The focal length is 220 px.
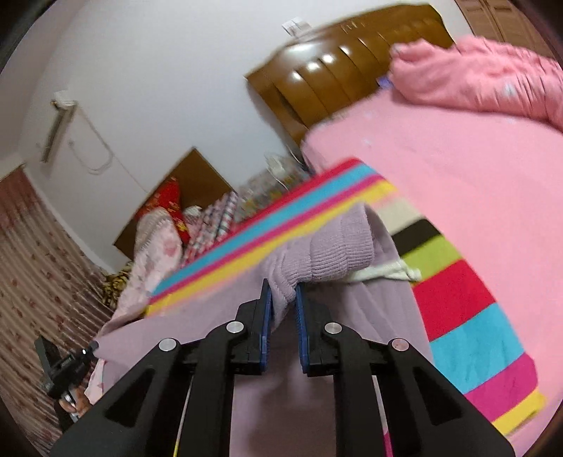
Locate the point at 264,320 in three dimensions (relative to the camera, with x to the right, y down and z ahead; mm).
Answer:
(-8, 37, 86)

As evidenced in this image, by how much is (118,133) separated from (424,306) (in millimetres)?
2150

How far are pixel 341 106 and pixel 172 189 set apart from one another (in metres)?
1.396

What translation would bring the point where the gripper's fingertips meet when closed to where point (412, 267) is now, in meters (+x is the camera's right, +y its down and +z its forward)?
(0.147, 0.002, 0.087)

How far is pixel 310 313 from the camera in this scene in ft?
0.299

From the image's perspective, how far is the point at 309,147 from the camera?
1.076 m

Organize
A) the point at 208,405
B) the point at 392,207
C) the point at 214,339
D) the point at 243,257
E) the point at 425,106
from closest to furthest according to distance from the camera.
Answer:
the point at 208,405 → the point at 214,339 → the point at 392,207 → the point at 243,257 → the point at 425,106

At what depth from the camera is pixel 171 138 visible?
1.437 m

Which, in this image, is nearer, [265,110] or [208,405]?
[208,405]

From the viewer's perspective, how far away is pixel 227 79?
1228mm

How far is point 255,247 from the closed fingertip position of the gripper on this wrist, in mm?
348

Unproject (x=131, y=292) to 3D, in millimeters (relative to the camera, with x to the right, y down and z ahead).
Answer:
(-1210, 474, 1382)

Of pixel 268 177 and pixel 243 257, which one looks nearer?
pixel 243 257

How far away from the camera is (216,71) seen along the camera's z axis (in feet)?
3.885

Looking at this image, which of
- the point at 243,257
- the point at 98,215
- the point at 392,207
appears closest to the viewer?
the point at 392,207

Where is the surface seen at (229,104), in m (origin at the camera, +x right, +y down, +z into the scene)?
(-0.388, -0.939, 1.345)

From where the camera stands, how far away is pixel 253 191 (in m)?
1.427

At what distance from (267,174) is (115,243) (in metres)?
1.918

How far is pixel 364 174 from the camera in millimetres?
414

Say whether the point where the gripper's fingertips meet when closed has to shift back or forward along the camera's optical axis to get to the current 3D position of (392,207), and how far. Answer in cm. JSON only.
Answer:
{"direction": "forward", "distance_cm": 17.3}

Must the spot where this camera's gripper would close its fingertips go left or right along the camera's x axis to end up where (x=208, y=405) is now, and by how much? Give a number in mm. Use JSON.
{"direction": "left", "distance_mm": 21}

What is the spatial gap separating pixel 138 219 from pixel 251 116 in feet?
4.498

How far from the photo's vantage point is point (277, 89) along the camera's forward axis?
47.34 inches

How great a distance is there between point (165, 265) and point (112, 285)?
129.6cm

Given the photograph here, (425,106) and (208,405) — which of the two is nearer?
(208,405)

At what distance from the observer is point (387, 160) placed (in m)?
0.560

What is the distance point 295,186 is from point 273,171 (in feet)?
0.774
